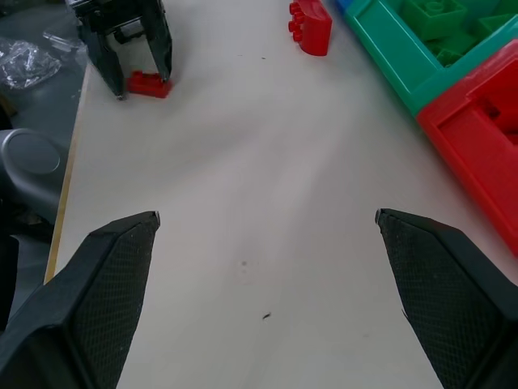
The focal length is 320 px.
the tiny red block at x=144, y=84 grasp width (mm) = 17
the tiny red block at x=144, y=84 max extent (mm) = 33
